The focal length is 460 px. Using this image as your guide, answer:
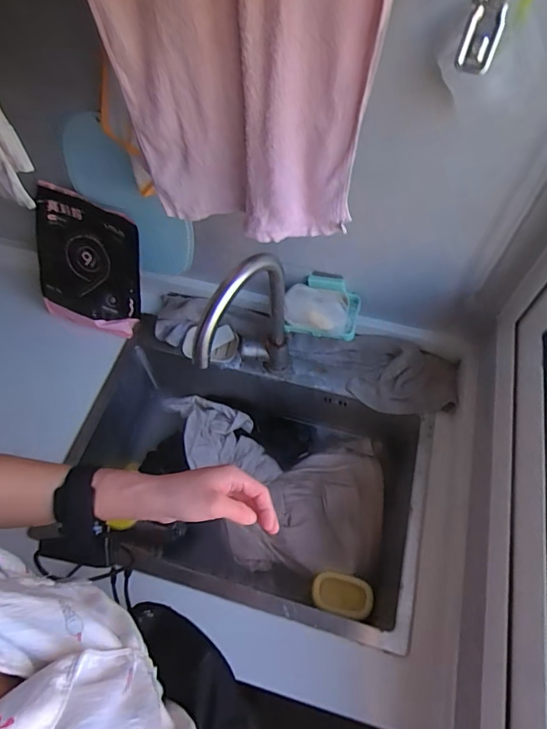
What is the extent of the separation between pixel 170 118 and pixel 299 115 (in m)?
0.136

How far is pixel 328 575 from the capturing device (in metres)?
0.820

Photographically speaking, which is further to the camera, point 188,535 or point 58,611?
point 188,535

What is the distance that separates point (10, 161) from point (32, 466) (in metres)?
0.386

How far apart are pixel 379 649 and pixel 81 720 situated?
524mm

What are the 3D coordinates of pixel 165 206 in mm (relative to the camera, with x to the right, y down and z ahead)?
(-134, -196, 571)

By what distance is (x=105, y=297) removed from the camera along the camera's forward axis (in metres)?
0.848

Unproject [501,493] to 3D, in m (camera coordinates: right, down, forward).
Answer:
(0.317, 0.180, 0.639)

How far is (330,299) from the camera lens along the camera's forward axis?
2.506ft

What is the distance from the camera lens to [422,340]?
0.831m

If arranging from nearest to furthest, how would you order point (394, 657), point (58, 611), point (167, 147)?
1. point (58, 611)
2. point (167, 147)
3. point (394, 657)

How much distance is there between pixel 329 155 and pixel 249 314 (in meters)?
0.465

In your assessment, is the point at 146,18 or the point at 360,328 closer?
the point at 146,18

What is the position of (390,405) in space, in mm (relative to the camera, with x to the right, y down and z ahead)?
(208, 73, 817)

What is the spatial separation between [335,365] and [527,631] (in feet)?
1.600

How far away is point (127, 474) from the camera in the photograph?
1.471 feet

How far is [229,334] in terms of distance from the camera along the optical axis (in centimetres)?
88.0

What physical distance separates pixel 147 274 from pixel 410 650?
2.562ft

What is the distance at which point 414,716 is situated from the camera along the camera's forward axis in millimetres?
600

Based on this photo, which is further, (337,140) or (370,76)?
(337,140)

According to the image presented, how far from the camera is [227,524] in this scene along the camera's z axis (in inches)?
34.00

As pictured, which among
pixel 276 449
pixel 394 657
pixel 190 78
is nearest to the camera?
pixel 190 78

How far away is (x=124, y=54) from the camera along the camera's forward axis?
0.423 meters
